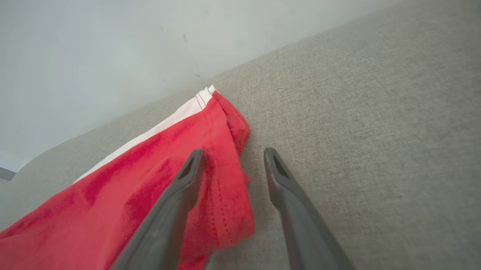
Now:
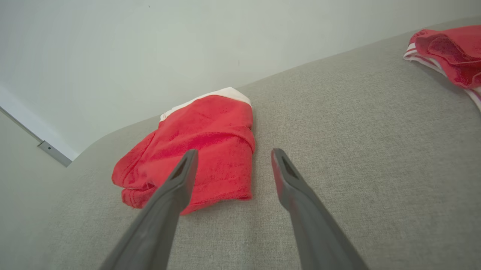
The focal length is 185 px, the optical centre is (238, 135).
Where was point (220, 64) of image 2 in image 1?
[112, 42]
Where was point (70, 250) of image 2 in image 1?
out of view
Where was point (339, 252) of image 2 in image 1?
on the gripper
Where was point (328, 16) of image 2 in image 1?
out of view
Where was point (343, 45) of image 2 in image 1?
[288, 14]
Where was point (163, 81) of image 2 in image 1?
[40, 69]
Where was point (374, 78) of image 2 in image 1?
[298, 161]
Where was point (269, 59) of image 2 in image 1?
[184, 33]
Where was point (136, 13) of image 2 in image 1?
out of view
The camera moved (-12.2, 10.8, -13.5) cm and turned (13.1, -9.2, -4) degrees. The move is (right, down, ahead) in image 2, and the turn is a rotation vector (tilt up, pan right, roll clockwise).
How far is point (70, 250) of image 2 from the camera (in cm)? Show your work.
Same point in image 1: out of view, so can't triangulate
Estimated depth ≈ 22.0 cm
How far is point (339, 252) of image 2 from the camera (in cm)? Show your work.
Same point in image 1: it moves with the camera, so can't triangulate
Estimated depth ≈ 5.4 cm
